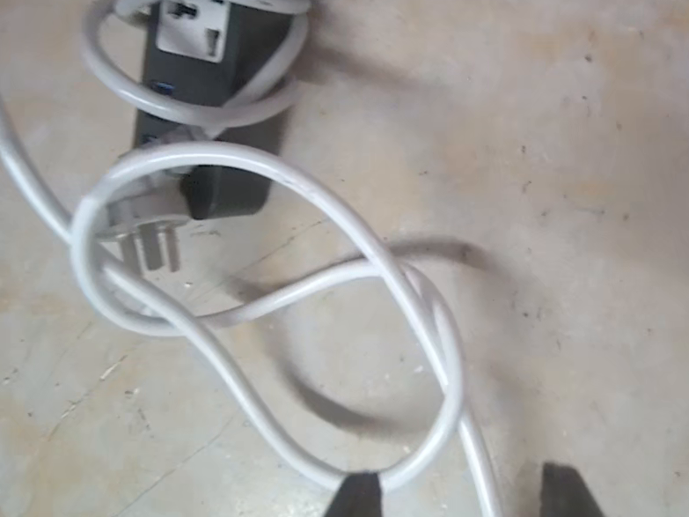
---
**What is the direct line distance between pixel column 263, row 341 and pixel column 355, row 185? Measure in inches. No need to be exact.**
3

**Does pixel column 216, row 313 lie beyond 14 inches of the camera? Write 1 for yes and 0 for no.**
0

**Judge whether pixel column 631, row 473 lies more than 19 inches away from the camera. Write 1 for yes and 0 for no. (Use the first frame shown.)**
0

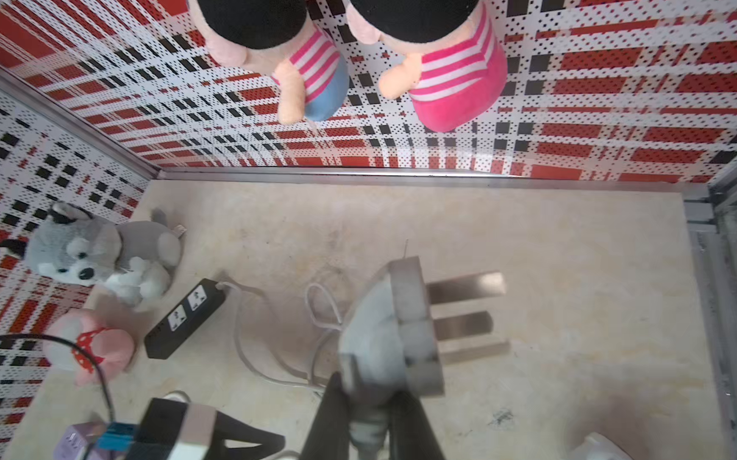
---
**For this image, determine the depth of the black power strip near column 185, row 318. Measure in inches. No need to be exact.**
21

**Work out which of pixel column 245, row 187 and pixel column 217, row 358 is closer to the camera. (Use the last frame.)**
pixel column 217, row 358

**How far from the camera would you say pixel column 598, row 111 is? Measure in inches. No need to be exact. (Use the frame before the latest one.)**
9

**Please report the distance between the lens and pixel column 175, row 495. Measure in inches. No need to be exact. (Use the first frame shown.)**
11

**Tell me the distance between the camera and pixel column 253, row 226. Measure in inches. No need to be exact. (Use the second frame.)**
24

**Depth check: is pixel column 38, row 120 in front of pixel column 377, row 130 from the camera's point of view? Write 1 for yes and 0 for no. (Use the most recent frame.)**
0

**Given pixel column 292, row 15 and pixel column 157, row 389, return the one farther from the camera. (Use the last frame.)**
pixel column 157, row 389

